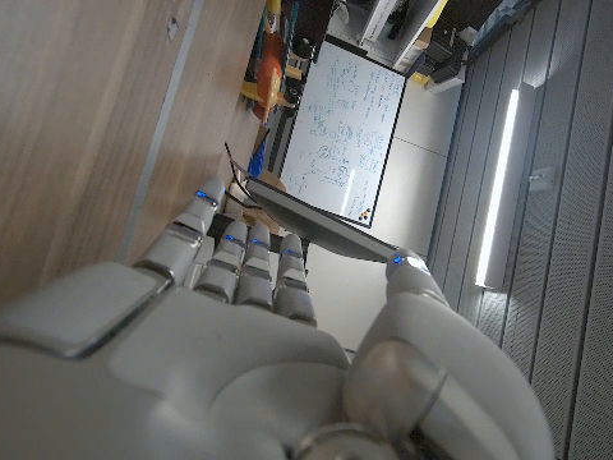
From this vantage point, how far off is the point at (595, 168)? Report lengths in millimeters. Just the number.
1294

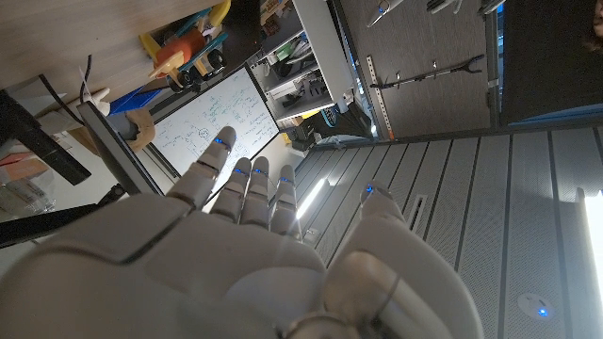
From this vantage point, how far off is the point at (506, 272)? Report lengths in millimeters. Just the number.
1016

